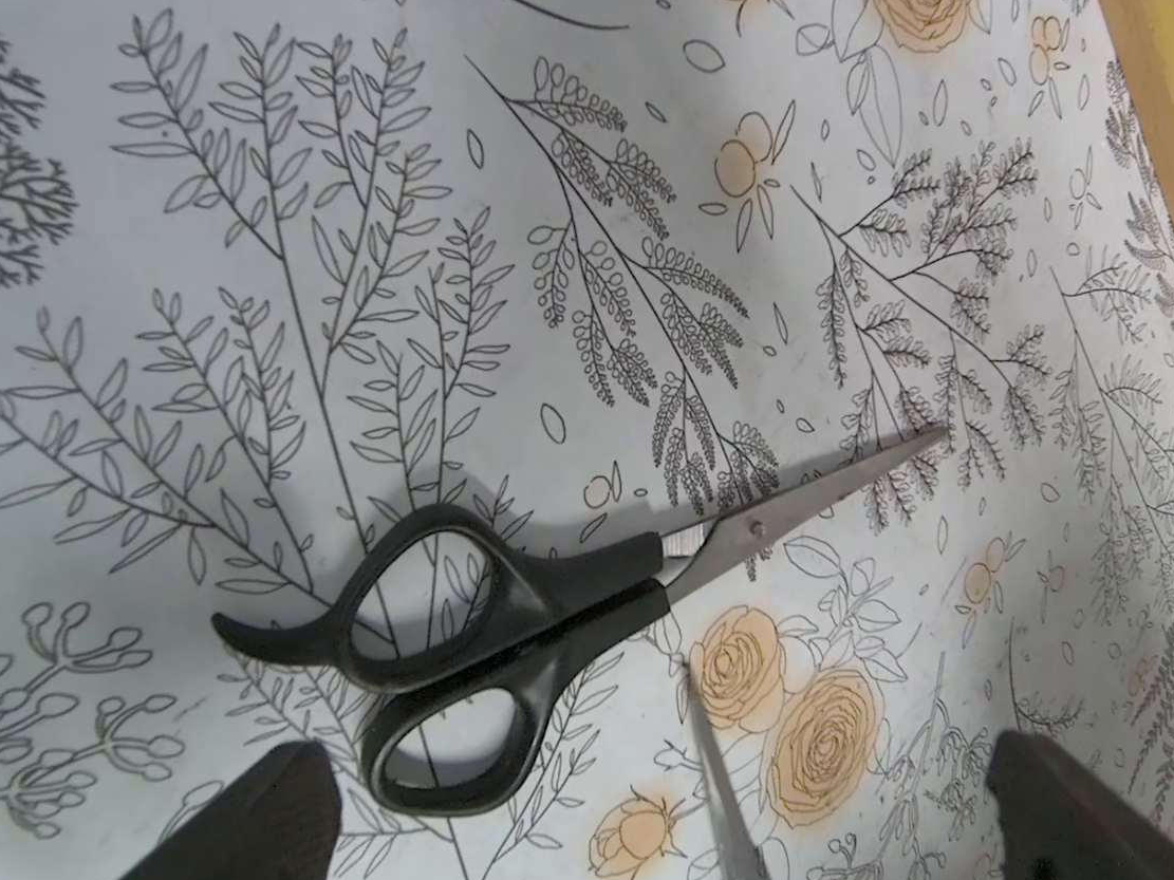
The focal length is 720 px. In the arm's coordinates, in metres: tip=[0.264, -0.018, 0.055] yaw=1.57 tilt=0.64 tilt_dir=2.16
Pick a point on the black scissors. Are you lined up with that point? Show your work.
Black scissors: pixel (562, 609)
Spot straight below the gripper: (532, 639)
Gap right in the image ≈ 0.006 m
Gap up in the image ≈ 0.005 m
Image right, in the arm's axes = (cos(yaw), sin(yaw)) = (cos(1.57), sin(1.57)) = (0.001, 1.000)
Image up, in the arm's axes = (-sin(yaw), cos(yaw)) = (-1.000, 0.001)
Move = gap right × image right + gap up × image up = 0.006 × (0.001, 1.000) + 0.005 × (-1.000, 0.001) = (-0.005, 0.006) m
Target = tip + move = (0.264, -0.018) + (-0.005, 0.006) = (0.259, -0.012) m
Distance to move = √((-0.005)² + 0.006²) = 0.008 m
Lined up (within 0.02 m)? 0.008 < 0.02, so yes
